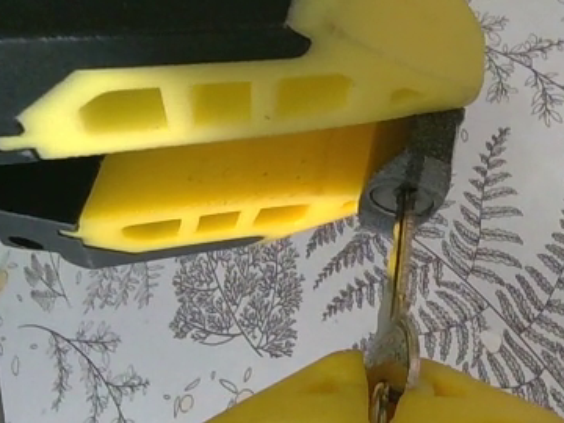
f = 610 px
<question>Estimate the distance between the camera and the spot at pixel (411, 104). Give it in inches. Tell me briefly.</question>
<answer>Somewhere near 3.4 inches.</answer>
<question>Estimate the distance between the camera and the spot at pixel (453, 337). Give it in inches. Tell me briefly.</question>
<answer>Somewhere near 7.5 inches.</answer>
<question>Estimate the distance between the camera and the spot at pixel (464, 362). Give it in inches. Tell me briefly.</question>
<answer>Somewhere near 7.3 inches.</answer>
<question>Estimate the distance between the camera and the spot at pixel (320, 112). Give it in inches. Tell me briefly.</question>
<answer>Somewhere near 3.3 inches.</answer>
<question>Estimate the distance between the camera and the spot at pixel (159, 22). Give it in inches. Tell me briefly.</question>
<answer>Somewhere near 2.5 inches.</answer>
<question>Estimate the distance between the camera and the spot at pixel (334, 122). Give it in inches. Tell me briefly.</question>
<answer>Somewhere near 3.5 inches.</answer>
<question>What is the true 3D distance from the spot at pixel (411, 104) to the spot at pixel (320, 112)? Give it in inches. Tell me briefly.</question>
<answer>Somewhere around 0.5 inches.</answer>
